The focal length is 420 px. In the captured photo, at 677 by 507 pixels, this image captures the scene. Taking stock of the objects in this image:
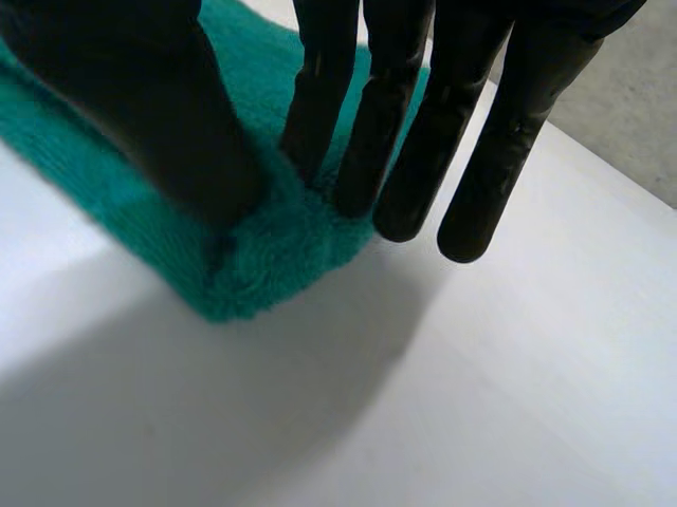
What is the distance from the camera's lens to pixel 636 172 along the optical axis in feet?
1.83

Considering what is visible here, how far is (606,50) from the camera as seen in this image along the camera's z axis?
0.53 m

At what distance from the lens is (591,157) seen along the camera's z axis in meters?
0.55

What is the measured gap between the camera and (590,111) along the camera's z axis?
0.56 meters

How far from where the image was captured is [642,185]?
55.8 centimetres

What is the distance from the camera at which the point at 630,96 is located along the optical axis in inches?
21.01

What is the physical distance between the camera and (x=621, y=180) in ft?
1.73

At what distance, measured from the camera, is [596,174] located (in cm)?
49.1

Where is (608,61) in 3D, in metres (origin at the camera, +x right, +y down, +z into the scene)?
(0.354, -0.244, 0.533)

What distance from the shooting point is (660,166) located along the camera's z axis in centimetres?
54.2

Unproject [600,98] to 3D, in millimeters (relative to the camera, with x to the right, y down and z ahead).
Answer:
(355, -203, 552)
